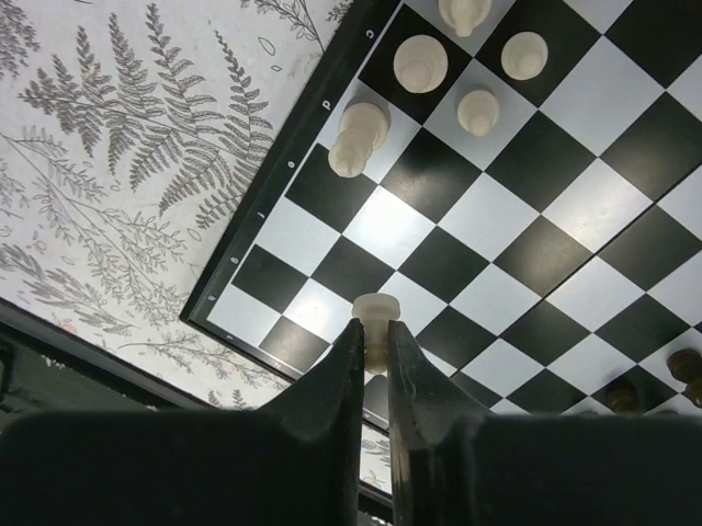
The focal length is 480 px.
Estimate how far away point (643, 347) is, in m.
0.23
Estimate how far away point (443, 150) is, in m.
0.19
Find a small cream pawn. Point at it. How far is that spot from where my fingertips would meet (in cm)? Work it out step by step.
Where the fingertips would meet: pixel (378, 326), depth ≈ 14.9 cm
Small cream pawn: pixel (477, 110), depth ≈ 17.7 cm
Ahead = object depth - fingertip depth = 17.7 - 14.9 = 2.8 cm
Right of the fingertips ≈ 3.7 cm
Down from the fingertips ≈ -7.7 cm
Distance = √(ahead² + right² + down²) = √(2.8² + 3.7² + (-7.7)²) = 9.0 cm
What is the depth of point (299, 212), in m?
0.22
